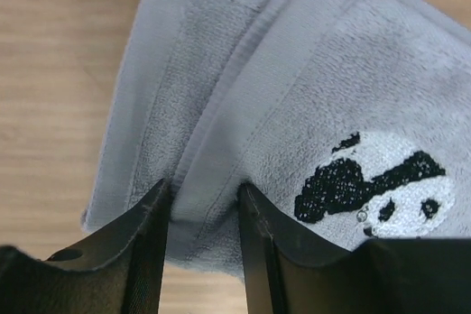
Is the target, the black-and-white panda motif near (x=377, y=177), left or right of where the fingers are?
Right

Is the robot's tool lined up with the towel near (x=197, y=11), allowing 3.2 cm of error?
No

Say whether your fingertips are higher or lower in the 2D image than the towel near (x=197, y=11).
Lower

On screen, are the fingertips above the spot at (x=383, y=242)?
Yes

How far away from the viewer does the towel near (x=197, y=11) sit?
12.6 cm

